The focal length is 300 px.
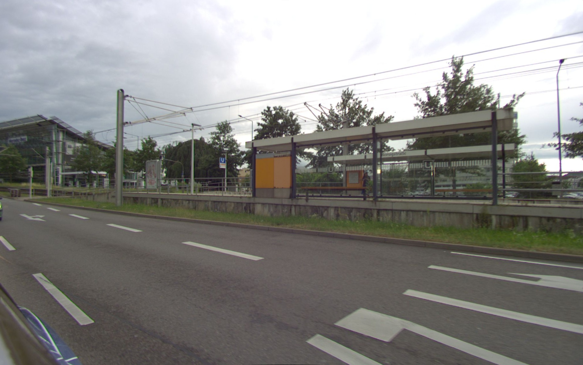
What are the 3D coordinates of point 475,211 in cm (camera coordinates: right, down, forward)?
(561, 87, 901)

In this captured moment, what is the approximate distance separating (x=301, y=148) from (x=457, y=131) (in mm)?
6734

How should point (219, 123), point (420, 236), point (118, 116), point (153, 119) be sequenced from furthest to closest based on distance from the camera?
point (219, 123) → point (153, 119) → point (118, 116) → point (420, 236)

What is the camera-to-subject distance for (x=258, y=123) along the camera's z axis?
143ft

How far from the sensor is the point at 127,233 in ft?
32.6

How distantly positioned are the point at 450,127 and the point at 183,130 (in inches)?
780

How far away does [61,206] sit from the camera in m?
21.5

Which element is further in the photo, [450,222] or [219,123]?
[219,123]

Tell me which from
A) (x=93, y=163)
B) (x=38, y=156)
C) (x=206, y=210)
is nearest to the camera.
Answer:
(x=206, y=210)

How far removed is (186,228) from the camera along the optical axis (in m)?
10.9

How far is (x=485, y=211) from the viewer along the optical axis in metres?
8.88

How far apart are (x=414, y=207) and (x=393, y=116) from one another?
2732 cm

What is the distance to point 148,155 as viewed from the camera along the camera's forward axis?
59.3 meters

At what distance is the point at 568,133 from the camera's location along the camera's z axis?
24805 mm

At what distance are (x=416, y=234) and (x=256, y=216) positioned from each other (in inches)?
271

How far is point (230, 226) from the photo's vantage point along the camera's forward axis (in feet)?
37.5

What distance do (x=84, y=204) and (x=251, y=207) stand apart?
14.3 meters

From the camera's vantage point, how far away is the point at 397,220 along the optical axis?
403 inches

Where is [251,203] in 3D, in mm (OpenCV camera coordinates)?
(-1675, 988, 14290)

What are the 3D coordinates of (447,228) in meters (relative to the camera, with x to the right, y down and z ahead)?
(4.80, 1.35, 9.03)

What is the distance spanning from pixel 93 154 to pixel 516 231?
78501 mm

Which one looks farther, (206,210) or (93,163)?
(93,163)

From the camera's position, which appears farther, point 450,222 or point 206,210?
point 206,210
